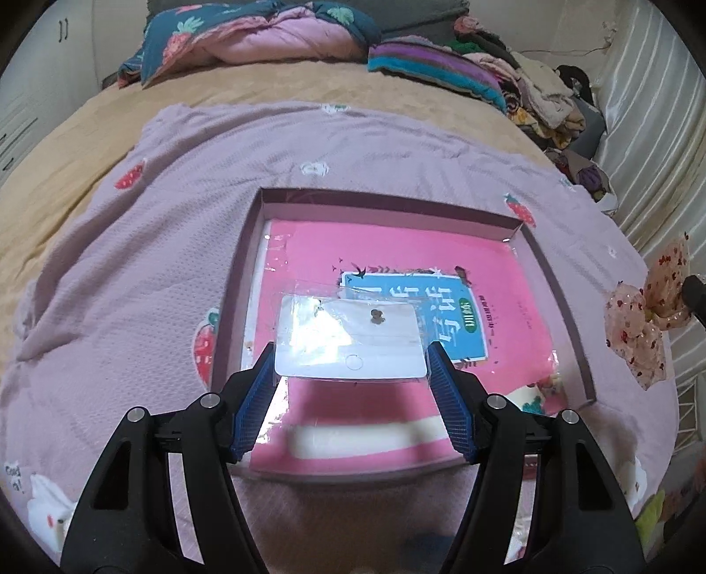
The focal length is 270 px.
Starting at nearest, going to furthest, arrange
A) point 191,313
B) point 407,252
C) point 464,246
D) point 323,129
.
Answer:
point 191,313, point 407,252, point 464,246, point 323,129

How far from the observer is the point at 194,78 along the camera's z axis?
623 mm

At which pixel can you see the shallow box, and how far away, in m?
(247, 283), 0.204 m

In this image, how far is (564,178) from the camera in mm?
520

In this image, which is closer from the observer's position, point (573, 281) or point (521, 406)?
point (521, 406)

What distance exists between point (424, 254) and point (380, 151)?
0.193 meters

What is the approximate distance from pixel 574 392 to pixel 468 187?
30.3 cm

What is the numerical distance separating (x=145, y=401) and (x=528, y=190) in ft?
1.959

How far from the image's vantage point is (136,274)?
0.614ft

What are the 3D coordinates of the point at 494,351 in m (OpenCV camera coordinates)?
(0.126, 0.062, 0.212)

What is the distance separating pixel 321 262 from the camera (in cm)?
23.7

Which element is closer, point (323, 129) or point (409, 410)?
point (409, 410)

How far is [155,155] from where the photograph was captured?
0.264m

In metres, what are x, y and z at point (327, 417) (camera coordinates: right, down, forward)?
(-0.017, 0.090, 0.164)

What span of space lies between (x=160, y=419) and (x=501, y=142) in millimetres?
793

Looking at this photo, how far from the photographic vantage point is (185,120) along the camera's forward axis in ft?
1.108

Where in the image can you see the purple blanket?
[110, 264]

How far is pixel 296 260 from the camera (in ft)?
0.766

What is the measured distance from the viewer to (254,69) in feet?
2.246
